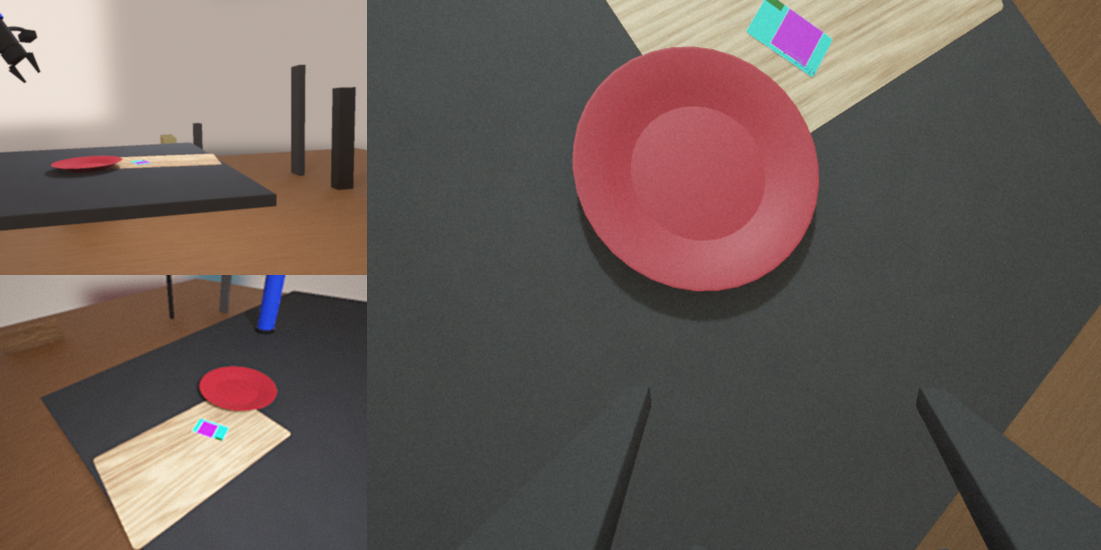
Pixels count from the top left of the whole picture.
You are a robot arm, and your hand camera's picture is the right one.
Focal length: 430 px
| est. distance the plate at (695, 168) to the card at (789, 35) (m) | 0.187 |
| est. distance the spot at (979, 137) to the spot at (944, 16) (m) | 0.152 |
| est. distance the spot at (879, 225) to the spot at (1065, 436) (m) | 1.518 |
